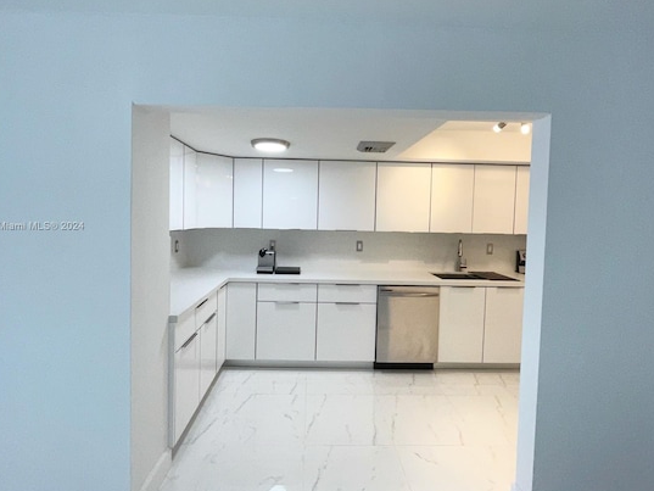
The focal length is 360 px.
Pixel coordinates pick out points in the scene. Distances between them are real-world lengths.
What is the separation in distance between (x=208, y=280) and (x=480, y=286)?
8.31ft

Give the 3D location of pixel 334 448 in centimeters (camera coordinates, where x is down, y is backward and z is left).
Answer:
(128, -239, -4)

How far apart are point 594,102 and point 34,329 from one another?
106 inches

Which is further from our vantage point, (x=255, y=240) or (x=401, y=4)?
(x=255, y=240)

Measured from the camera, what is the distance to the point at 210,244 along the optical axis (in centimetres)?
400

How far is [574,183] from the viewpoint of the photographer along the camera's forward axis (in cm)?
168

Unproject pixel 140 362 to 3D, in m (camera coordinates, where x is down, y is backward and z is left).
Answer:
(0.55, -1.73, 0.88)

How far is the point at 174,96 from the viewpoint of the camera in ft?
5.10

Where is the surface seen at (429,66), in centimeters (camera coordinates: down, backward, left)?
(-80, -160, -46)

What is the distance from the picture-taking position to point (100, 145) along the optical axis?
1.54 meters

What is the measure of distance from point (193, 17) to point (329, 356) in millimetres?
2937

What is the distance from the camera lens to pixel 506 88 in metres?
1.62

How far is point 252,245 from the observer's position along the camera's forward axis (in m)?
4.02

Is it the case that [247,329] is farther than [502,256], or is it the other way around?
[502,256]

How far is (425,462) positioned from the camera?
7.56 ft

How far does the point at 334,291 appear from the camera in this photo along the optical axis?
11.5 feet

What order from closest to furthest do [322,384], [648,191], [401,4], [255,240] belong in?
[401,4], [648,191], [322,384], [255,240]

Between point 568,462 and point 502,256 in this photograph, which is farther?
point 502,256

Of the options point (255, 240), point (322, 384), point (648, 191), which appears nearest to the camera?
point (648, 191)

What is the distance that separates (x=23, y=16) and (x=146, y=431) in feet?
6.47

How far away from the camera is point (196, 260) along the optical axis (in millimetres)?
3990

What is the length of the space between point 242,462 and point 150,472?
0.54 m

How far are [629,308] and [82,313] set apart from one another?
2.48 m
